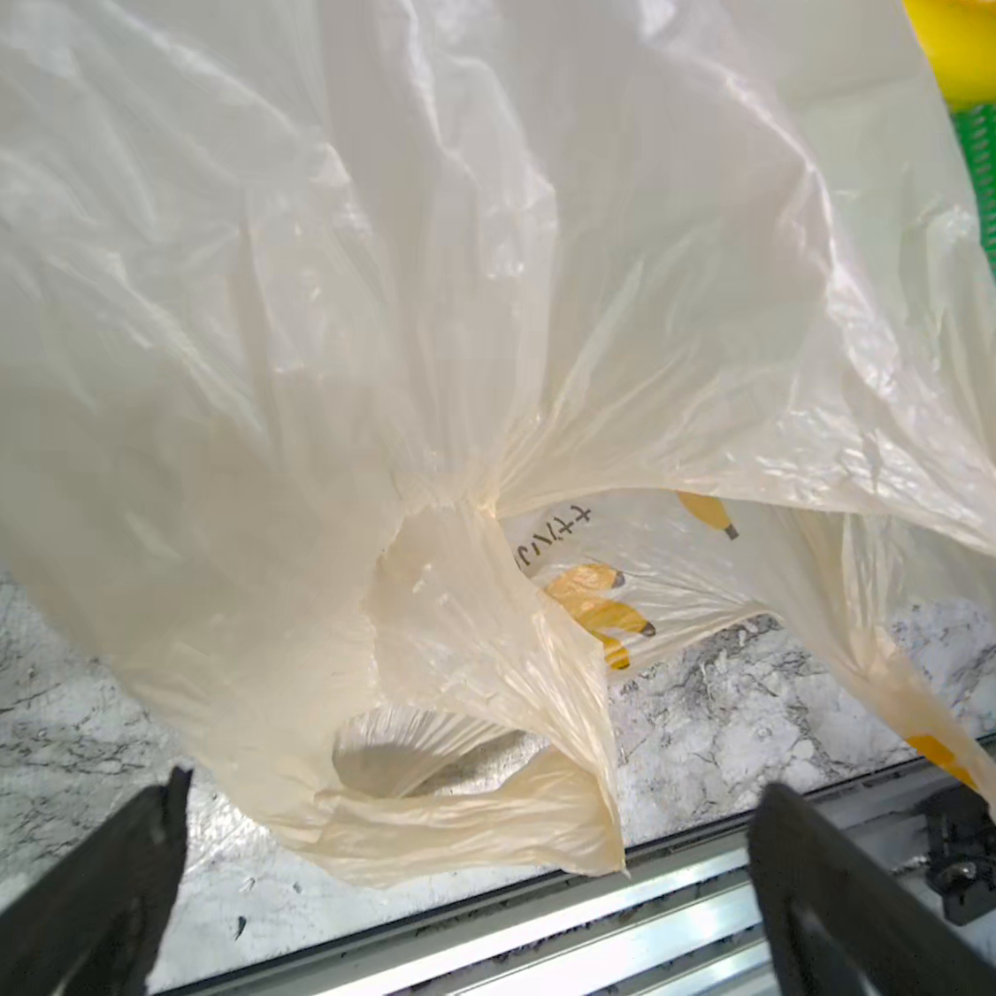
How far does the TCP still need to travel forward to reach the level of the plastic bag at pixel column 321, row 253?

61 mm

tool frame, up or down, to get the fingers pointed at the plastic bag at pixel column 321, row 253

Up

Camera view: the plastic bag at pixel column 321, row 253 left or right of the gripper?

Left

